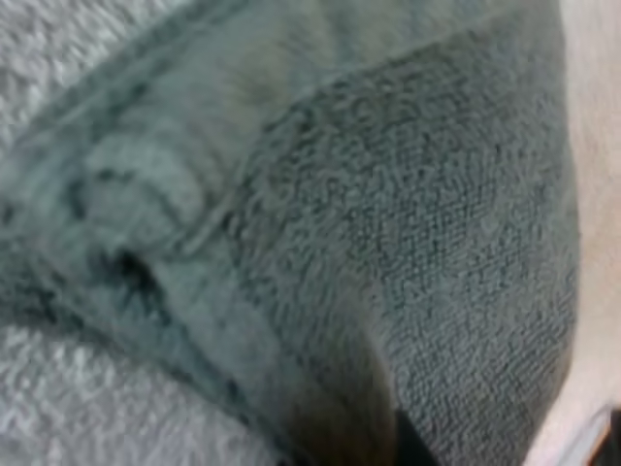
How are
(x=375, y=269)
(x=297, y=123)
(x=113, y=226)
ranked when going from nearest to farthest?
(x=113, y=226)
(x=297, y=123)
(x=375, y=269)

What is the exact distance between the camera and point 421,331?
14.5cm

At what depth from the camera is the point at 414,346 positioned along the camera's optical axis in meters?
0.14

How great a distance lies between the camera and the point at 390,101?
0.390 ft

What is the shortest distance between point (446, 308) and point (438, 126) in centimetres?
4.6

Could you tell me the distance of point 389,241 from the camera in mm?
128

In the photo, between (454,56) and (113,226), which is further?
(454,56)

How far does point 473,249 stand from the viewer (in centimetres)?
14.8

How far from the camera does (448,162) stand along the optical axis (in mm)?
133

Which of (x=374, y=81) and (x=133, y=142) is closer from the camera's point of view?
(x=133, y=142)

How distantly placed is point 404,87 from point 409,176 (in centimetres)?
1.8

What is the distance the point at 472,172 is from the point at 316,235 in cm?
5.1

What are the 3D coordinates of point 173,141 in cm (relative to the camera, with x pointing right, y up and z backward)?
(-2.1, 1.4, -8.2)

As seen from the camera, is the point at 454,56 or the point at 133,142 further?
the point at 454,56

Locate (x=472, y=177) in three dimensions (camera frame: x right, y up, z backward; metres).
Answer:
(0.035, 0.016, -0.140)

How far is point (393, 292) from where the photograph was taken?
133mm

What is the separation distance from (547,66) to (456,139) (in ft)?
0.13

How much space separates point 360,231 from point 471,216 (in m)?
0.04

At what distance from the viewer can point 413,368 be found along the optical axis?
0.480 feet

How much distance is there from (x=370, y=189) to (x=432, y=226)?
0.91 inches

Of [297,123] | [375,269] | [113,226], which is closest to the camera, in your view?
[113,226]

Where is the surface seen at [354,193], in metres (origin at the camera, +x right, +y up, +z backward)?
(0.006, 0.010, -0.117)

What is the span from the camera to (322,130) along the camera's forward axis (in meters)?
0.11
